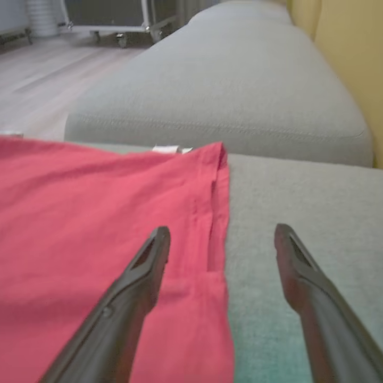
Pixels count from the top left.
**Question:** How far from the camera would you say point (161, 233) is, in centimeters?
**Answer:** Roughly 10.2 cm from the viewpoint.

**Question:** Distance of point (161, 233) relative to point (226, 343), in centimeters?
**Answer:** 5.9 cm

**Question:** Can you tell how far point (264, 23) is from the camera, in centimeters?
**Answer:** I'd say 109.2 cm.

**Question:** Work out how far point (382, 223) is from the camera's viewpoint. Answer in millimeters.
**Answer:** I'd say 188 mm.

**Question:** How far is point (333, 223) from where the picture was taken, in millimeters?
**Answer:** 186 mm, roughly.

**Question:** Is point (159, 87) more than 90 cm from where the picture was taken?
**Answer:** No.

